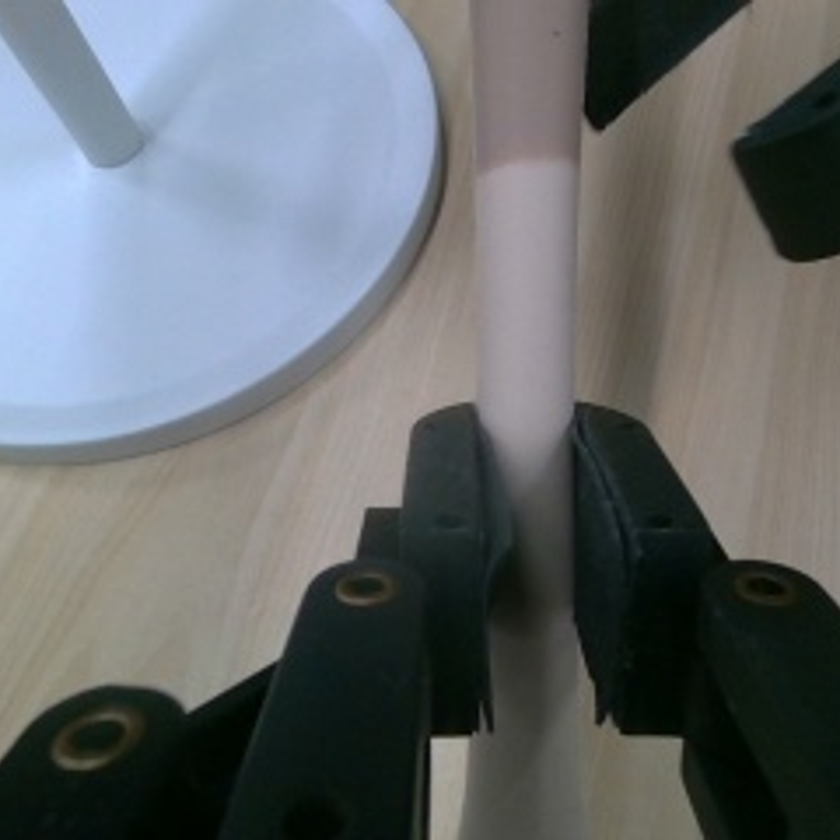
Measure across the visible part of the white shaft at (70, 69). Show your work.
Actual size ~ 1.8 cm
Endpoints: (42, 89), (94, 53)
Apparent size = sqrt((94 - 42)**2 + (89 - 53)**2) = 63 px
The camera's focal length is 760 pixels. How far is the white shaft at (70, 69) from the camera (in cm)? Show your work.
Distance = focal length * actual size / apparent size = 760 * 1.8 / 63 = 21.7 cm
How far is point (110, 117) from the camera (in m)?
0.229
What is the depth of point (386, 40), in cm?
25.6
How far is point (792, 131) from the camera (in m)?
0.102
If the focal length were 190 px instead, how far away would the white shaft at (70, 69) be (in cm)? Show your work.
Distance = focal length * actual size / apparent size = 190 * 1.8 / 63 = 5.4 cm
